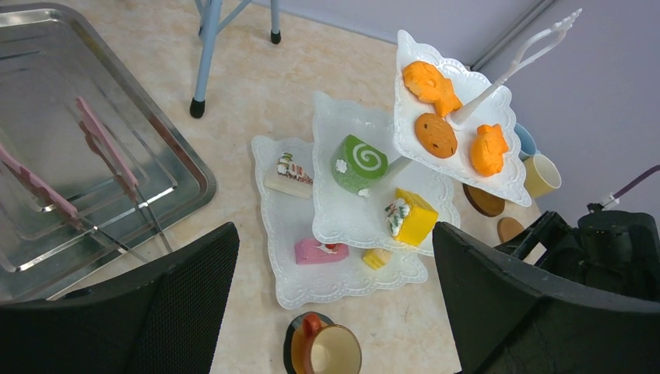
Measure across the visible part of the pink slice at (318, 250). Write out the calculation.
Actual span ≈ 7.1 cm
Opposite edges: (295, 252), (348, 248)
Span in pixels = √((348 - 295)² + (252 - 248)²) = 53 px
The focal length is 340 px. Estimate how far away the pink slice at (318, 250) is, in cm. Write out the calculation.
Distance = focal length × actual span / span in pixels = 340 × 7.1 / 53 = 45.5 cm
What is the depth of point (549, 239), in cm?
50.6
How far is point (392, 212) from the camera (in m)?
0.368
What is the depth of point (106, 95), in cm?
43.4
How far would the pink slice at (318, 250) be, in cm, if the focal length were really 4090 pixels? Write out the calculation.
Distance = focal length × actual span / span in pixels = 4090 × 7.1 / 53 = 547.9 cm
